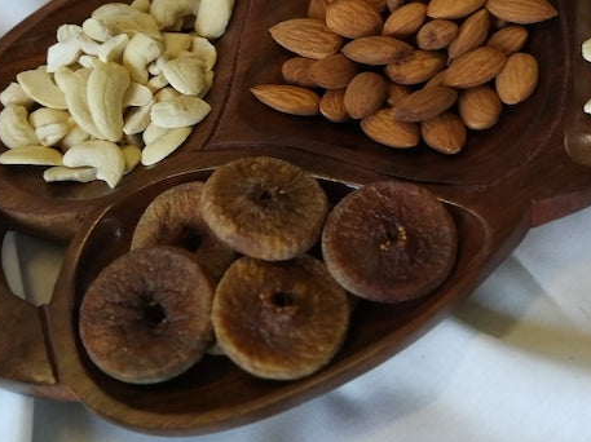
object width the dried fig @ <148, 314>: 1.6 in
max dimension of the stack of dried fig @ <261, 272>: 4.3 in
